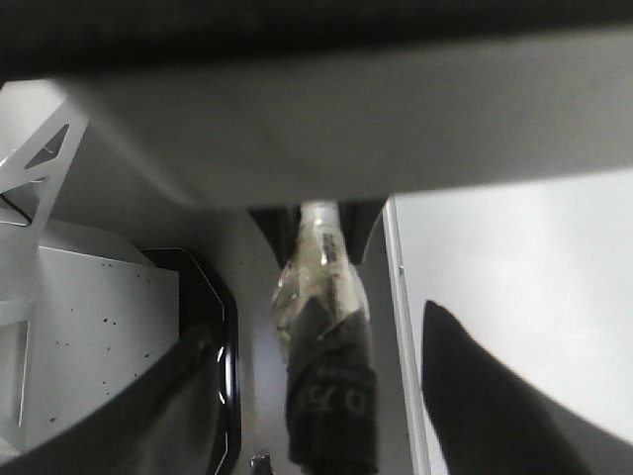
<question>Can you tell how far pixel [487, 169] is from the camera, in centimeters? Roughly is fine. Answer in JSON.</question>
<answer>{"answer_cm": 10}</answer>
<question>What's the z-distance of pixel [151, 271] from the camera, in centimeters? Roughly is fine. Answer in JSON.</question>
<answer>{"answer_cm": 83}</answer>
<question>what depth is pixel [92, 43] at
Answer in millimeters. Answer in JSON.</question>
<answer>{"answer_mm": 65}</answer>
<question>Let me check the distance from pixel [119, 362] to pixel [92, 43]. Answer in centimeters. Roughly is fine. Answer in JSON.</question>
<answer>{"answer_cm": 71}</answer>
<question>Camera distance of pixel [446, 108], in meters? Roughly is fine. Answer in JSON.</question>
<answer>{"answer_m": 0.08}</answer>
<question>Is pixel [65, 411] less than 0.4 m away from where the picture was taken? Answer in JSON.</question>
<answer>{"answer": false}</answer>
